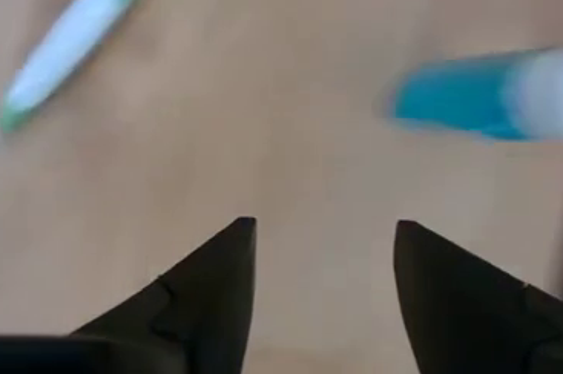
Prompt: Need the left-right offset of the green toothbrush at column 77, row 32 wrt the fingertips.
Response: It's 7.7 cm to the left.

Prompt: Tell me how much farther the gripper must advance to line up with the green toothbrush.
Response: The green toothbrush is 7.2 cm ahead.

